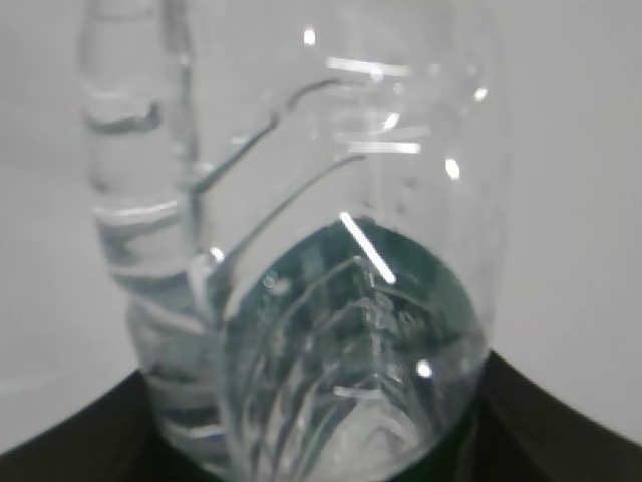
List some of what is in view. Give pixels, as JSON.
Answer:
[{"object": "bottle", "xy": [302, 252]}]

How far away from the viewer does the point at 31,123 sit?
0.199m

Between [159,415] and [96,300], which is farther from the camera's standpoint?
[96,300]

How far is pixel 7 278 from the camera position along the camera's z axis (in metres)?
0.191

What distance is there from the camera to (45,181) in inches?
8.13

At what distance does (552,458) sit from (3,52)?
211 mm

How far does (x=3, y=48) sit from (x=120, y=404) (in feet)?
0.540

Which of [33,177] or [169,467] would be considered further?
[33,177]

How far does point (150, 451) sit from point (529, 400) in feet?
0.188

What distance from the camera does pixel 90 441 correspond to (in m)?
0.067

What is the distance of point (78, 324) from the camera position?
0.226 meters

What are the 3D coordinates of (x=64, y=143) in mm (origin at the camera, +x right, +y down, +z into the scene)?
(-112, -35, 215)

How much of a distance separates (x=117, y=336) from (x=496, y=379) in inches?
8.48

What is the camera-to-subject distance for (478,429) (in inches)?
3.11

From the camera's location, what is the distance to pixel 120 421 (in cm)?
7.2

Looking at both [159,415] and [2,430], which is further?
[2,430]

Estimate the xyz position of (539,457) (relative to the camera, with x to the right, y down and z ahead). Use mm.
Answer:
(27, 29, 62)

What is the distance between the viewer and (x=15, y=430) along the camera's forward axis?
0.639 feet
